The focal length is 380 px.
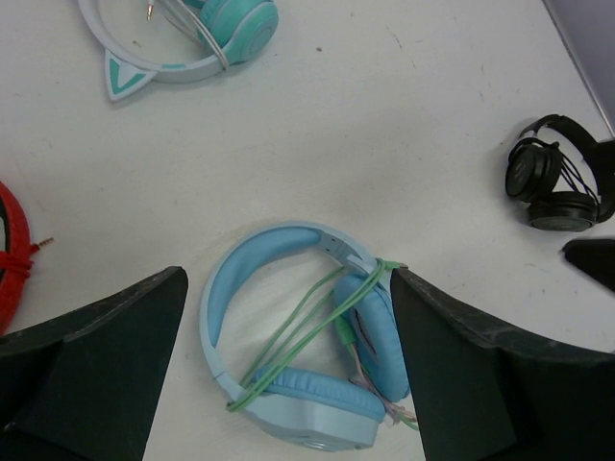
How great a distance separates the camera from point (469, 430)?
8.6 cm

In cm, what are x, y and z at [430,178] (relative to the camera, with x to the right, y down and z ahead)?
(15.8, -6.8, 45.9)

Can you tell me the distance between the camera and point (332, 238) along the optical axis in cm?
36.7

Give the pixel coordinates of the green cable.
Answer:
(307, 338)

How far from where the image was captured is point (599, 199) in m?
0.514

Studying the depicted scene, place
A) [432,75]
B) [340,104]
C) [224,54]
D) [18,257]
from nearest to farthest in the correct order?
1. [18,257]
2. [224,54]
3. [340,104]
4. [432,75]

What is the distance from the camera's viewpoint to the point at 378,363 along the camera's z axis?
0.323 meters

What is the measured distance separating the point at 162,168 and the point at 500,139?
42.5 cm

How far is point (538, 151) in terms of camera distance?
1.419 feet

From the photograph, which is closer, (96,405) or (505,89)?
(96,405)

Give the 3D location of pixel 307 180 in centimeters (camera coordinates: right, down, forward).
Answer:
(0.9, -6.0, 41.9)

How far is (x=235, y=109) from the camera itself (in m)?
0.414

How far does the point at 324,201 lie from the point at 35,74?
0.318m

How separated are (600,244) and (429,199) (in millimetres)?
298

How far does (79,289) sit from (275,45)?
0.338m

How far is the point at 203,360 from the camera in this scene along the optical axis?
359 mm

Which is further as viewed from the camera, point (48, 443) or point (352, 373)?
point (352, 373)

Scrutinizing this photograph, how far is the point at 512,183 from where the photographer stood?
46.3 cm
